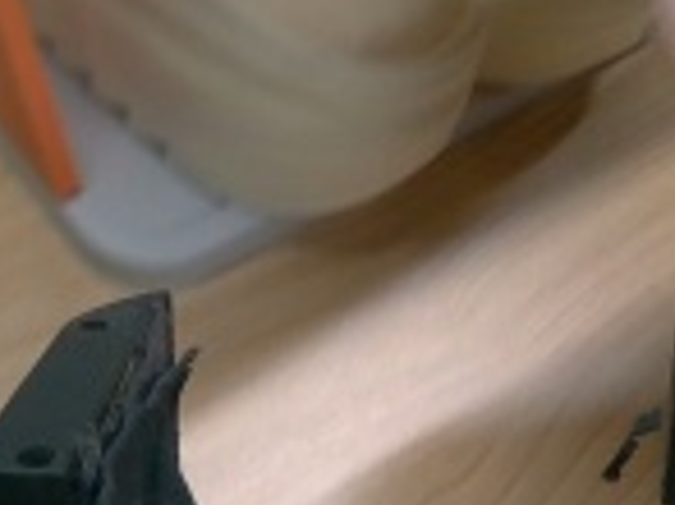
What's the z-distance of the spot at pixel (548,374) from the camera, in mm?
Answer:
approx. 274 mm
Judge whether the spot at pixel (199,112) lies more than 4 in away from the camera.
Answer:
yep
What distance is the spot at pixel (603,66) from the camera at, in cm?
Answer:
approx. 35.6 cm
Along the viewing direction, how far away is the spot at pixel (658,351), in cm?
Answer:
approx. 28.8 cm
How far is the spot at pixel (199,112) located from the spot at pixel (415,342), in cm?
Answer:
approx. 8.3 cm
